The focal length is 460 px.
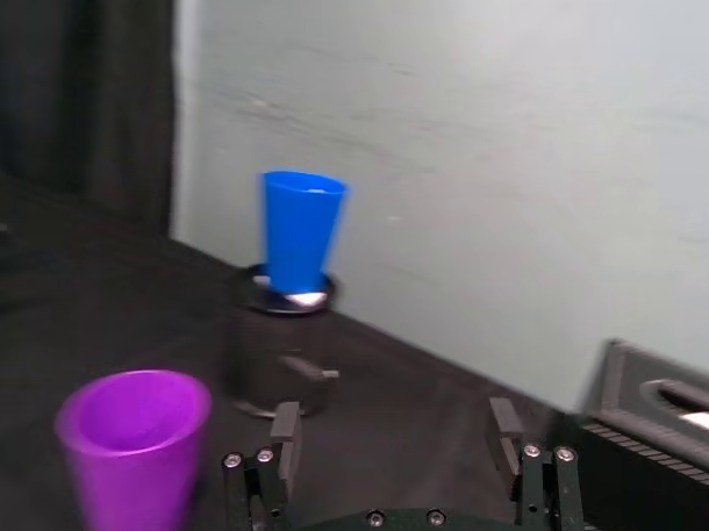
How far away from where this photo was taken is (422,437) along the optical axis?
36.6 cm

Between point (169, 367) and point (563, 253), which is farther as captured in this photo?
point (563, 253)

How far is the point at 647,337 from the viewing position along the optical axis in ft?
2.139

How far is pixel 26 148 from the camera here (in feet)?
2.621

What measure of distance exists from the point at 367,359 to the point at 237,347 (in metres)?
0.151

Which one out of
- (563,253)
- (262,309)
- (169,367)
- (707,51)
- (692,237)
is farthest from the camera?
(563,253)

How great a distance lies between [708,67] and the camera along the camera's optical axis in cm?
54.4

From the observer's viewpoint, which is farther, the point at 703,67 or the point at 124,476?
the point at 703,67

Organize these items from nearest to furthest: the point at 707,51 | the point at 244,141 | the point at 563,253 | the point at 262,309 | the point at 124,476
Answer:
the point at 124,476 < the point at 262,309 < the point at 707,51 < the point at 563,253 < the point at 244,141

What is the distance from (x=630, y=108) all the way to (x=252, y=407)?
593 millimetres

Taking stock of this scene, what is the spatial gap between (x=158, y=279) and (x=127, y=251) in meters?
0.093

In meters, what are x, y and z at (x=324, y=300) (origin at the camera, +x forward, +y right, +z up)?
(0.343, -0.022, -0.026)

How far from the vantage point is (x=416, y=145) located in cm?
74.9

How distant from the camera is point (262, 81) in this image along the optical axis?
86.7 cm

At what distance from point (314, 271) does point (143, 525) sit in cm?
18.5

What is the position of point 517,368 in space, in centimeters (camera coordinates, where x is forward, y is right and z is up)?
(76.3, 27.4, -17.4)

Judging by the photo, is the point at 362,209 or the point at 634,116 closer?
the point at 634,116

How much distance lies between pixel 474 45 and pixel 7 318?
665 mm

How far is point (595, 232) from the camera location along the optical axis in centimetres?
65.0

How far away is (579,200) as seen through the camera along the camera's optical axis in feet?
2.135

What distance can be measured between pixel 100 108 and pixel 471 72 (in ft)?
2.233

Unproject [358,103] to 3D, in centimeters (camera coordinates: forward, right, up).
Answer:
(78.0, 0.7, 27.6)

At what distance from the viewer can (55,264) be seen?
0.529 m
